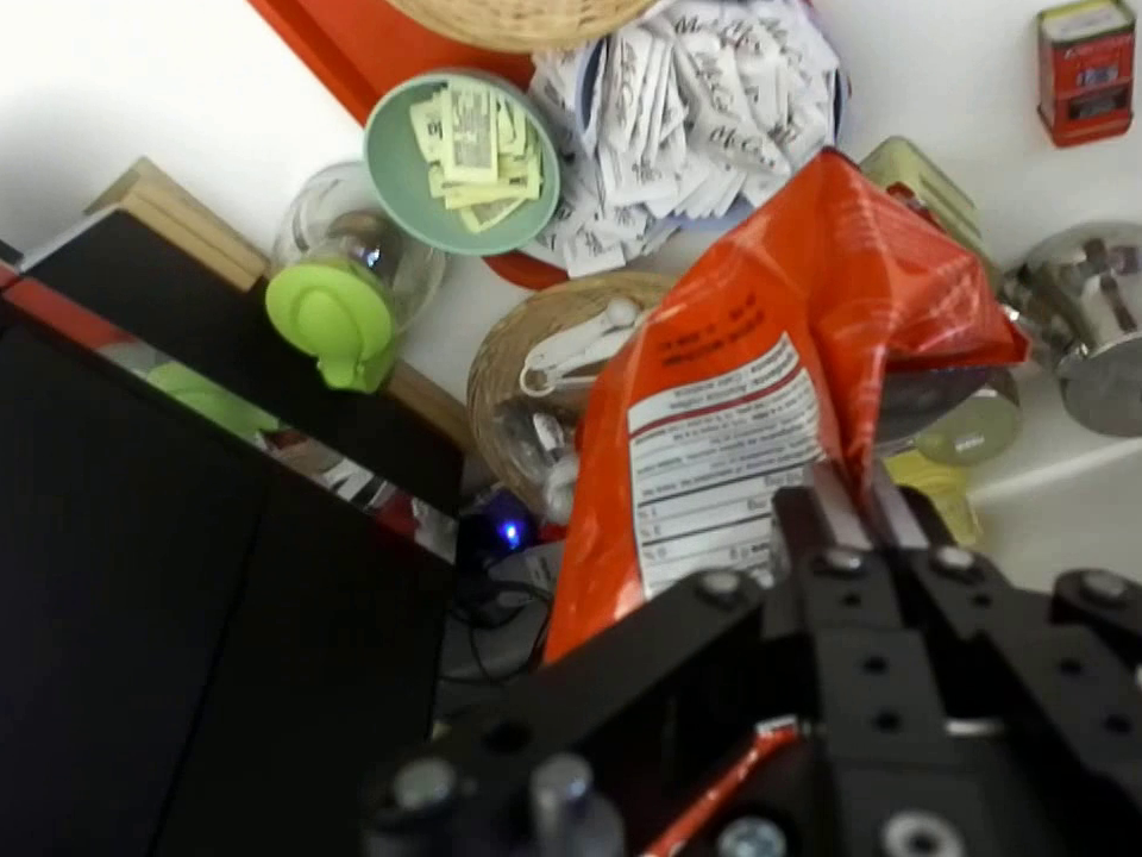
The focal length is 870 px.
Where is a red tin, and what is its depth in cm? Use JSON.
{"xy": [1085, 83], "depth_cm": 49.1}
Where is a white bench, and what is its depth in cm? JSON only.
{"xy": [941, 60], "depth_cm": 53.8}
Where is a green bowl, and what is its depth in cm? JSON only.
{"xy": [405, 196], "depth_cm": 54.3}
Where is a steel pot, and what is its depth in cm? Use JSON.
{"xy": [1121, 321], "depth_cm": 51.3}
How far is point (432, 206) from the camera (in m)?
0.554
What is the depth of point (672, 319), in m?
0.202
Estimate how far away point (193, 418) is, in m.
0.530
